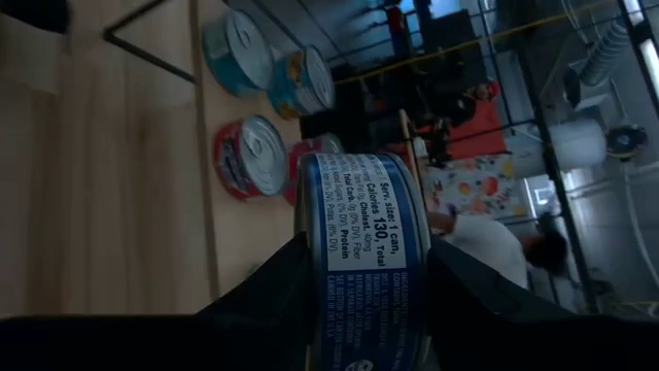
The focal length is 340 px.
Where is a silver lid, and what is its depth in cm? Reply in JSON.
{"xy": [264, 156], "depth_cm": 33.2}
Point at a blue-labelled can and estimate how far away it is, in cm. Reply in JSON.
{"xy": [360, 211], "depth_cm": 9.2}
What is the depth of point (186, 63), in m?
0.519
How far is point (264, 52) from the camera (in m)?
0.373
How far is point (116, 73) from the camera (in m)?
0.402
